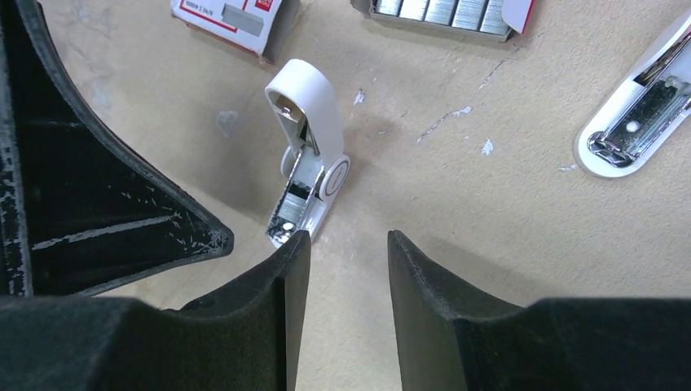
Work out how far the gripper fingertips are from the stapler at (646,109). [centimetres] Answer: Roughly 13.1 cm
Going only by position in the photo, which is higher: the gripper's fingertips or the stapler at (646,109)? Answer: The stapler at (646,109)
